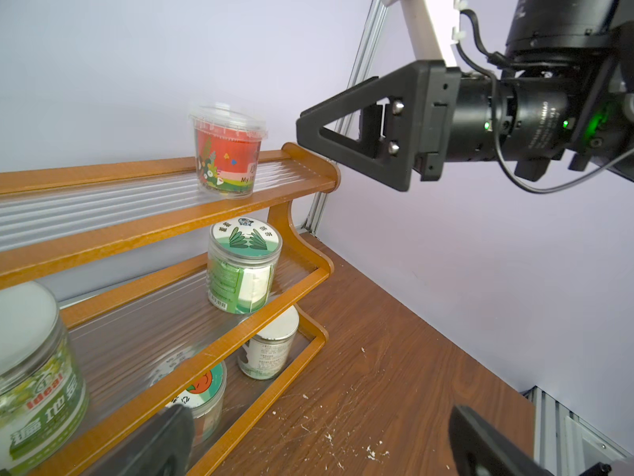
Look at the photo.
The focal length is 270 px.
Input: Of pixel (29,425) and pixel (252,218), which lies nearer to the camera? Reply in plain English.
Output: Of pixel (252,218) and pixel (29,425), the one nearer the lens is pixel (29,425).
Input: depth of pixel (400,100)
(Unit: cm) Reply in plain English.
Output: The camera depth at pixel (400,100) is 16.9 cm.
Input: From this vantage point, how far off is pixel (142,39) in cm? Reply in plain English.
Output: Looking through the camera, pixel (142,39) is about 36.6 cm away.
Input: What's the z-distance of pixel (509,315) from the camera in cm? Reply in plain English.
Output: Pixel (509,315) has a depth from the camera of 60.4 cm.
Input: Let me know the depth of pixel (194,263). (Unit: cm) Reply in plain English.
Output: The camera depth at pixel (194,263) is 36.3 cm.
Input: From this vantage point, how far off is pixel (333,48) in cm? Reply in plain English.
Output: The z-distance from the camera to pixel (333,48) is 61.1 cm.
